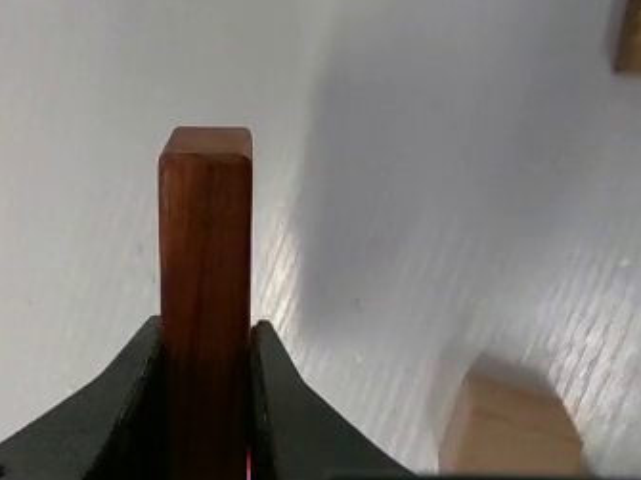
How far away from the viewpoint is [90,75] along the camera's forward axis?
0.230 metres

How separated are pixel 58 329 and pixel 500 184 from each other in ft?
0.490

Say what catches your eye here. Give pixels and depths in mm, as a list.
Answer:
- thin reddish-brown flat block (207, 218): 118 mm

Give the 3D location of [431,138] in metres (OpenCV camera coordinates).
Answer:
(0.032, -0.029, 0.221)

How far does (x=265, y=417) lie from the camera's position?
9.3cm

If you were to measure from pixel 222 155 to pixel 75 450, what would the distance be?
0.052 m

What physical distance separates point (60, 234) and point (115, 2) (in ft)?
0.251

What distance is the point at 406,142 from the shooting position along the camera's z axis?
8.75 inches

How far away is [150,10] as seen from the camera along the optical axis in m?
0.224

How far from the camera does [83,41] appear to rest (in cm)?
22.9

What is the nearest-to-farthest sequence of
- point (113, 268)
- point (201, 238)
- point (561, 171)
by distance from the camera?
point (201, 238), point (561, 171), point (113, 268)

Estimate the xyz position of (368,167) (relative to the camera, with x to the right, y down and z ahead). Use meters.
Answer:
(0.014, -0.021, 0.225)

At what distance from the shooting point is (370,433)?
9.39 inches

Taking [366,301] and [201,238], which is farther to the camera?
[366,301]

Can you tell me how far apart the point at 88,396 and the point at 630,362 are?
17.5cm

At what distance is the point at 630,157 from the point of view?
8.50 inches

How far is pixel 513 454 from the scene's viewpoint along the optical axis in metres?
0.204
